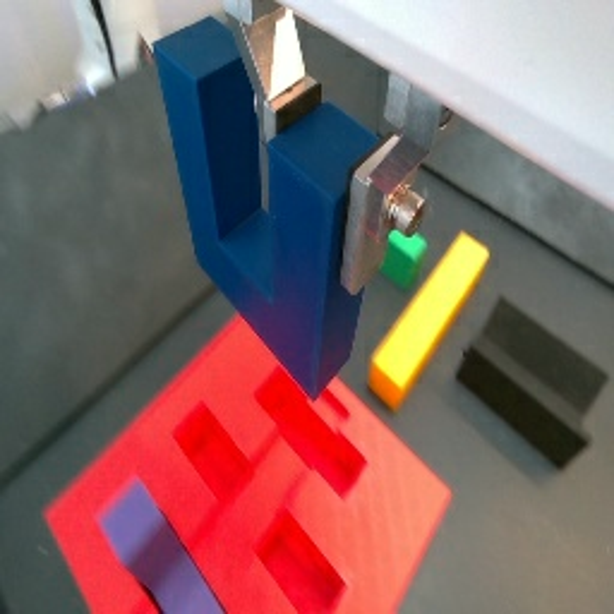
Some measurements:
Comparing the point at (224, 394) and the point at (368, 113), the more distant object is the point at (368, 113).
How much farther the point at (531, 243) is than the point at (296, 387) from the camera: 16.9 cm.
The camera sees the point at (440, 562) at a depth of 32.7 cm.
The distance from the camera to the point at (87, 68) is 52.3 cm.
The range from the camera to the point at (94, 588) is 26.6 cm.
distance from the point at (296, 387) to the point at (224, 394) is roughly 6.7 cm
